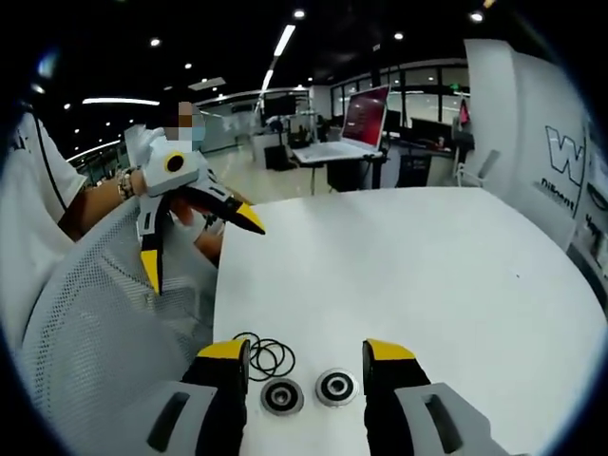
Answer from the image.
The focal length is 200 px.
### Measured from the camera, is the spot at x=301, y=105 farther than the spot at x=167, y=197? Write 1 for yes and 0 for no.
1

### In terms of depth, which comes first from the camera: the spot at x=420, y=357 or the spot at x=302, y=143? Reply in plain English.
Closer: the spot at x=420, y=357

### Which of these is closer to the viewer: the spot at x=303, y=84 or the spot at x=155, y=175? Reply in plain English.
The spot at x=155, y=175.

